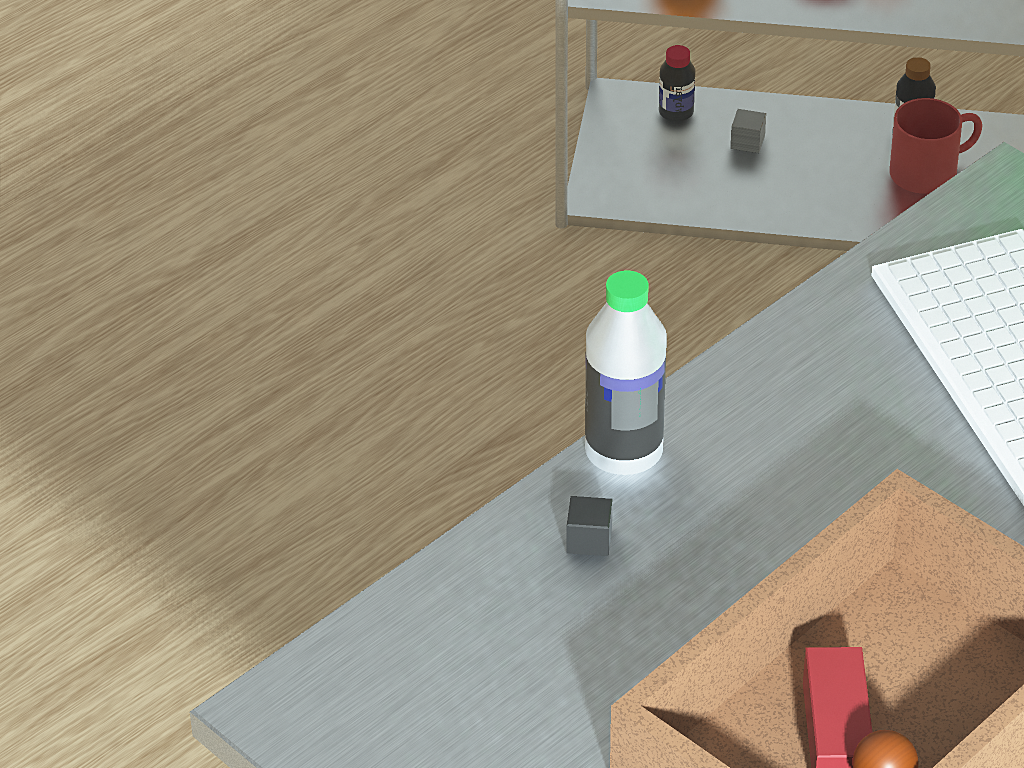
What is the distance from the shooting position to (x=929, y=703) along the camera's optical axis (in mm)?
2209

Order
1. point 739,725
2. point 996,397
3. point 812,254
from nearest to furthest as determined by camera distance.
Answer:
point 739,725 < point 996,397 < point 812,254

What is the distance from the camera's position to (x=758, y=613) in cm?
218.4

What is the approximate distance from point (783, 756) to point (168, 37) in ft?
7.471

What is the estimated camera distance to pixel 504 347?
3.804 metres

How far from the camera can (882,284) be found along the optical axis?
251.1cm

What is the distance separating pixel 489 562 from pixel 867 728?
321mm

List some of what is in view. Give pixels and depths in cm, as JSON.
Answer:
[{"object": "bottle", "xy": [625, 379], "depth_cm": 230.9}]

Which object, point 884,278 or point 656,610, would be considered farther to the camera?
point 884,278

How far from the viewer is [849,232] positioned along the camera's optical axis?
3923mm

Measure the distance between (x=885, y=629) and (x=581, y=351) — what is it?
5.132ft

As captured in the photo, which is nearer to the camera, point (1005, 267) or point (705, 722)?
point (705, 722)

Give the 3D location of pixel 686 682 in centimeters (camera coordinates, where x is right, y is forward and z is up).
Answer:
(11.6, 215.2, -19.9)

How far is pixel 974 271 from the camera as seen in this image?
98.81 inches

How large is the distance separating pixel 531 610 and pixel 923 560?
11.02 inches

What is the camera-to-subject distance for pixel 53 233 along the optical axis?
3.961 m

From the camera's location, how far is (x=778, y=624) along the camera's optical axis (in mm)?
2217

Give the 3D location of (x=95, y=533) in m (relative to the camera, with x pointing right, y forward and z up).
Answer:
(-0.464, 3.590, -0.166)
